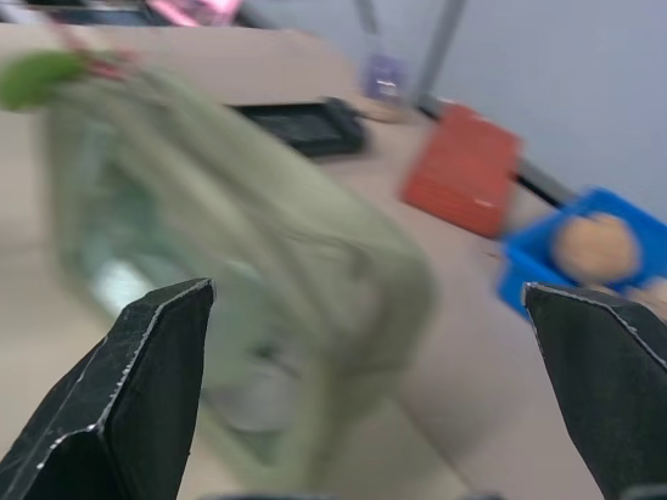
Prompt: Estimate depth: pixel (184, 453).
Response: 80 millimeters

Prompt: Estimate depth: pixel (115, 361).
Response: 66 millimeters

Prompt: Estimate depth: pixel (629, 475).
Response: 71 millimeters

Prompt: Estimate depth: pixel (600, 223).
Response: 489 millimeters

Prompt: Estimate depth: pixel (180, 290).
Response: 88 millimeters

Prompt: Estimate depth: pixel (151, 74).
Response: 252 millimeters

